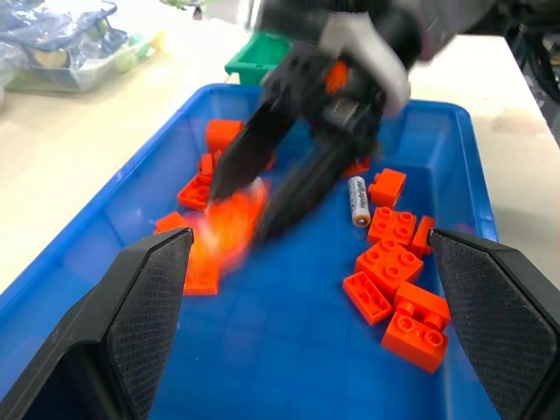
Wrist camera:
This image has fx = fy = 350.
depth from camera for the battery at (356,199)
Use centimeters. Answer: 26.6
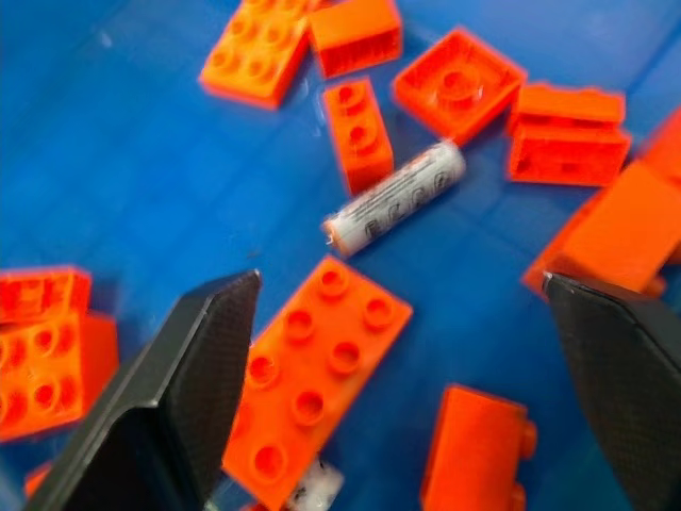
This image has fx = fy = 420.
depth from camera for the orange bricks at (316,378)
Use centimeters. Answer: 11.3
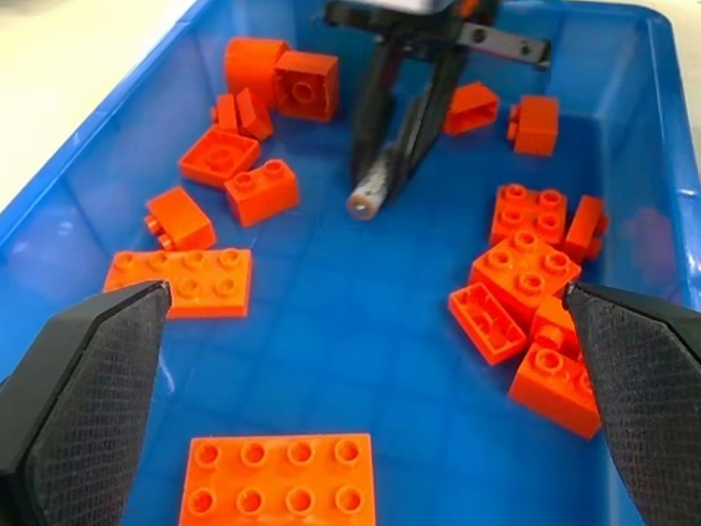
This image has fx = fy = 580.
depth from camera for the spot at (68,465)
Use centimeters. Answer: 6.2
